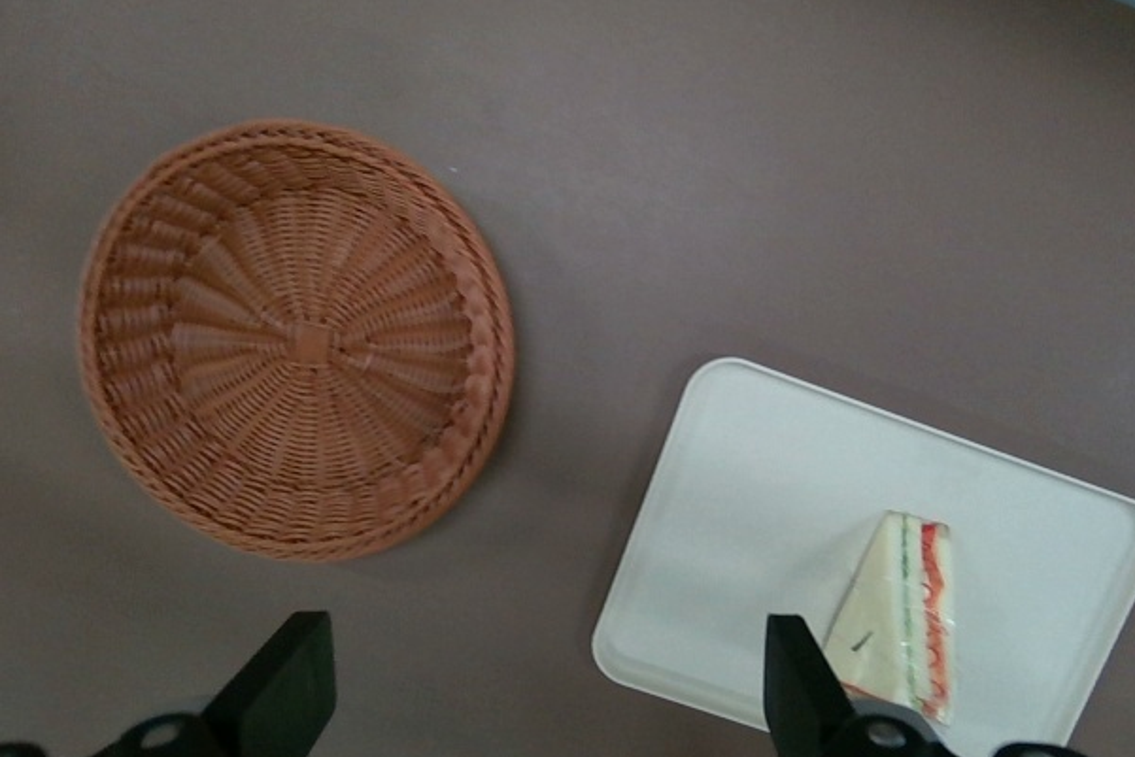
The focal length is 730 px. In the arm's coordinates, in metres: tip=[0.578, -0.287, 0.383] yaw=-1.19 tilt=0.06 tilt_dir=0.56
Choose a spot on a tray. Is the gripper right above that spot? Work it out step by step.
Tray: at (756, 510)
Going straight down, the gripper lands at: (596, 403)
Offset right in the picture ≈ 0.119 m
Offset up in the picture ≈ -0.083 m
Picture right, in the arm's axes = (cos(yaw), sin(yaw)) = (cos(-1.19), sin(-1.19)) = (0.372, -0.928)
Picture up, in the arm's axes = (-sin(yaw), cos(yaw)) = (0.928, 0.372)
Move = offset right · picture right + offset up · picture up = 0.119 · (0.372, -0.928) + (-0.083) · (0.928, 0.372) = (-0.033, -0.141) m
Target = tip + move = (0.578, -0.287) + (-0.033, -0.141) = (0.545, -0.428) m
Length of the move = √((-0.033)² + (-0.141)²) = 0.145 m
Lined up (within 0.02 m)? 0.145 ≥ 0.02, so no
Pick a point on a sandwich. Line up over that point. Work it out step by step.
Sandwich: at (907, 614)
Going straight down, the gripper lands at: (596, 403)
Offset right in the picture ≈ 0.212 m
Offset up in the picture ≈ -0.141 m
Picture right, in the arm's axes = (cos(yaw), sin(yaw)) = (cos(-1.19), sin(-1.19)) = (0.372, -0.928)
Picture up, in the arm's axes = (-sin(yaw), cos(yaw)) = (0.928, 0.372)
Move = offset right · picture right + offset up · picture up = 0.212 · (0.372, -0.928) + (-0.141) · (0.928, 0.372) = (-0.052, -0.249) m
Target = tip + move = (0.578, -0.287) + (-0.052, -0.249) = (0.526, -0.536) m
Length of the move = √((-0.052)² + (-0.249)²) = 0.254 m
Already lined up (within 0.02 m)? 0.254 ≥ 0.02, so no
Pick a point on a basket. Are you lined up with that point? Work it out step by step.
Basket: at (293, 340)
Going straight down, the gripper lands at: (596, 403)
Offset right in the picture ≈ -0.217 m
Offset up in the picture ≈ 0.050 m
Picture right, in the arm's axes = (cos(yaw), sin(yaw)) = (cos(-1.19), sin(-1.19)) = (0.372, -0.928)
Picture up, in the arm's axes = (-sin(yaw), cos(yaw)) = (0.928, 0.372)
Move = offset right · picture right + offset up · picture up = -0.217 · (0.372, -0.928) + 0.050 · (0.928, 0.372) = (-0.034, 0.220) m
Target = tip + move = (0.578, -0.287) + (-0.034, 0.220) = (0.544, -0.067) m
Length of the move = √((-0.034)² + 0.220²) = 0.223 m
Lined up (within 0.02 m)? 0.223 ≥ 0.02, so no
